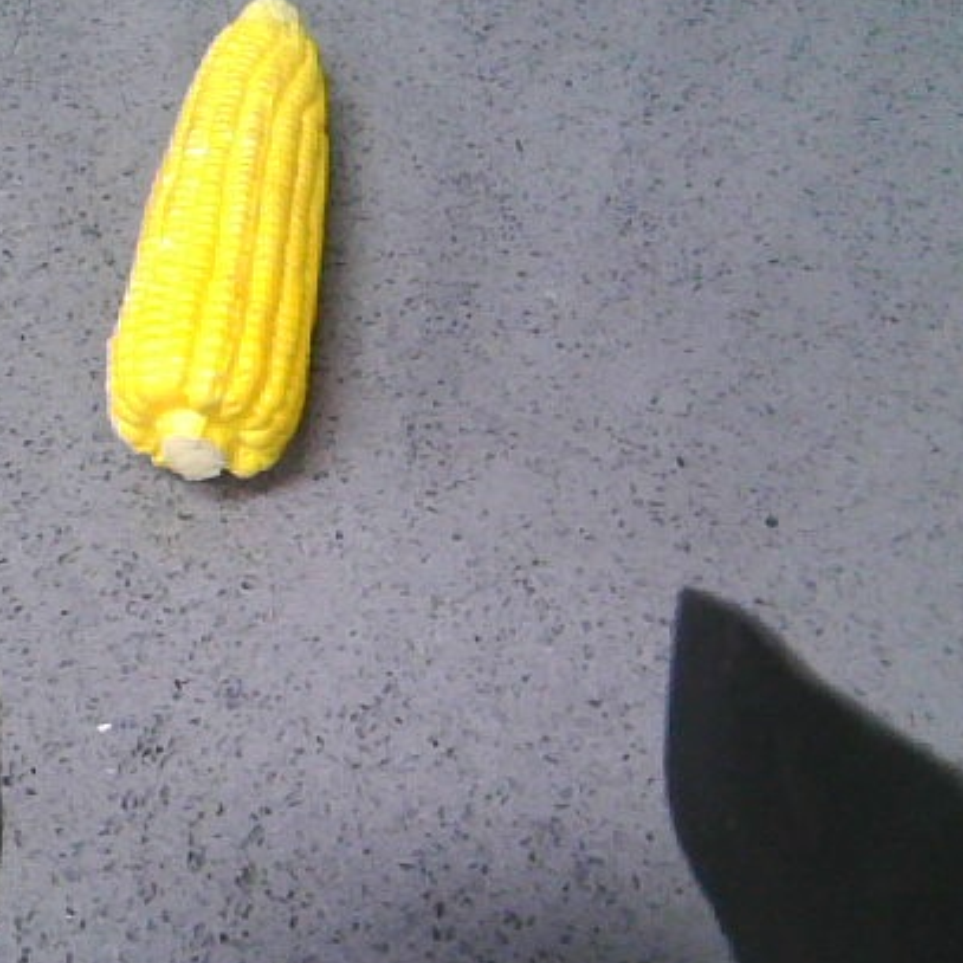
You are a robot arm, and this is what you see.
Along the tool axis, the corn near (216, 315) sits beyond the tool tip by 6.9 inches.
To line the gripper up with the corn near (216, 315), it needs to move 1.1 inches to the left.
